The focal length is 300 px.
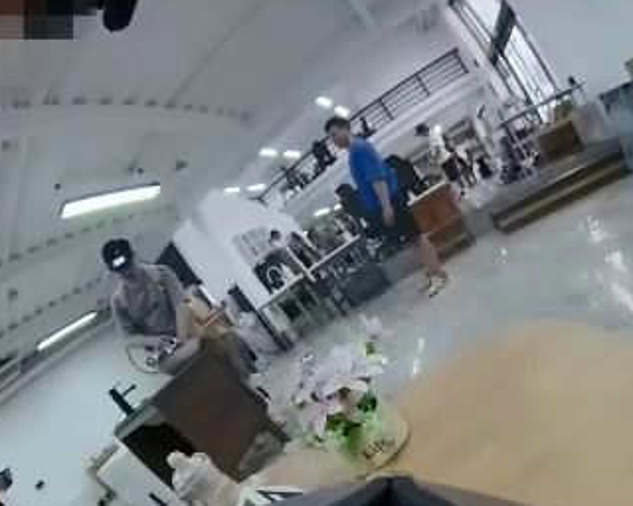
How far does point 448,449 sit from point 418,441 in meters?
0.062

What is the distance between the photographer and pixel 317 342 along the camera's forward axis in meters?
3.329

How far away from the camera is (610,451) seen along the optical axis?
0.488ft

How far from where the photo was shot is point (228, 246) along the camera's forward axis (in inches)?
174.39

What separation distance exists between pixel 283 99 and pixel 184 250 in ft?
8.216

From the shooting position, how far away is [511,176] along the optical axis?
3.529m

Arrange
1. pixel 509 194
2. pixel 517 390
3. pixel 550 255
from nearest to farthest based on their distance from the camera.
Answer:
pixel 517 390 → pixel 550 255 → pixel 509 194

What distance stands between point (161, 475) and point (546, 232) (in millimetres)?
3206

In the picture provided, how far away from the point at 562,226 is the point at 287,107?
3.166m

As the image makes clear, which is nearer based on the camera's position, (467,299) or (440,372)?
(440,372)

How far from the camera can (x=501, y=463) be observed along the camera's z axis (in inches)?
9.12

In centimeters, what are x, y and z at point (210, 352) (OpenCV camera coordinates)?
(-59.2, 51.4, 159.0)

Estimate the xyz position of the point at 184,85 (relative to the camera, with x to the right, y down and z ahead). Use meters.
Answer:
(-1.212, -1.518, 2.690)

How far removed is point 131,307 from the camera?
160.4 centimetres

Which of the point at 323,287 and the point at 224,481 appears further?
the point at 323,287

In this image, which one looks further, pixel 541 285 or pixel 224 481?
pixel 541 285

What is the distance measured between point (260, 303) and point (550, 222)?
3628 millimetres

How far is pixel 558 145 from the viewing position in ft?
10.293

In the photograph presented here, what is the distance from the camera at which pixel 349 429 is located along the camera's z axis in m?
0.352

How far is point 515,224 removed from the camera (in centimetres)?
243.5

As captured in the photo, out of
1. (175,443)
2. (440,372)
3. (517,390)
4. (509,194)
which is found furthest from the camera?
(509,194)

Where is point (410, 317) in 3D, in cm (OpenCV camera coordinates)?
(70.5, 47.6, 216.3)

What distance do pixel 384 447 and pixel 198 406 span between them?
1.283 m
